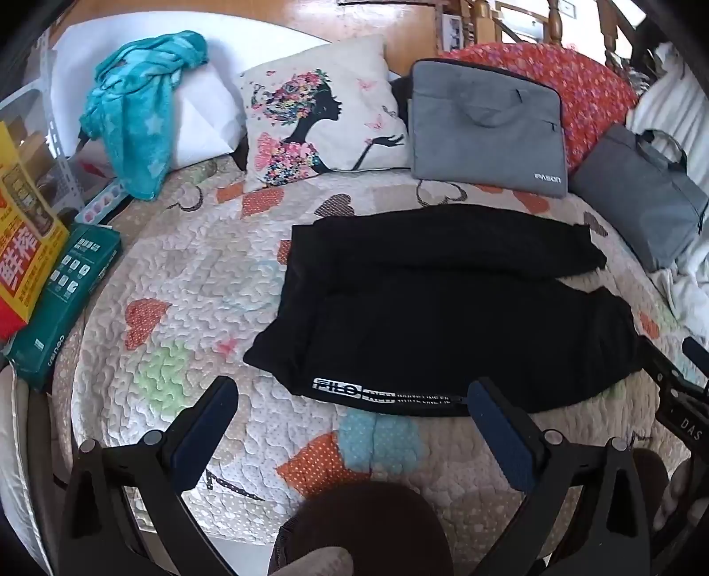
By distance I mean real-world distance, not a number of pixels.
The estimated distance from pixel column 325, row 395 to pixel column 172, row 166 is 679 millimeters.
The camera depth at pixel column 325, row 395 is 243 millimeters.
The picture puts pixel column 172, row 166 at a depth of 530 millimeters.
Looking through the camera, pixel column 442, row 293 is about 305 millimeters away.
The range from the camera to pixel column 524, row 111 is 402 millimeters.
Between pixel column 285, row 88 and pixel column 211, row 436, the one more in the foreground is pixel column 211, row 436.
